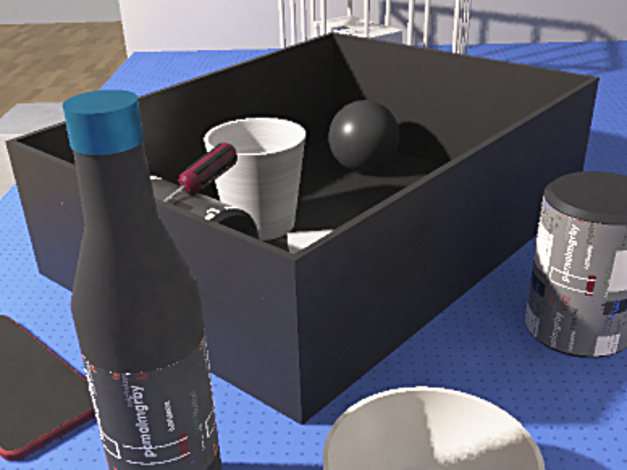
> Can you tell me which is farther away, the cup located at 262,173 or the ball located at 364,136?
ball
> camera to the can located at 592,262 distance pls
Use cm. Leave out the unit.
48.2
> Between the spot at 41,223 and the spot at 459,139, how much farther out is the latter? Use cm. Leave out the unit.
18.7
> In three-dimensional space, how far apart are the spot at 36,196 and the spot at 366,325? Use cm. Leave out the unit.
28.2
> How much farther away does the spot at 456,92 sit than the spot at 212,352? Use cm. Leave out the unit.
26.5
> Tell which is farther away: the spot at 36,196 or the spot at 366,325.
spot at 36,196
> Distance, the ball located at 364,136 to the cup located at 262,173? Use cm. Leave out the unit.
15.9
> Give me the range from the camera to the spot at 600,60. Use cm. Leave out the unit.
113.7
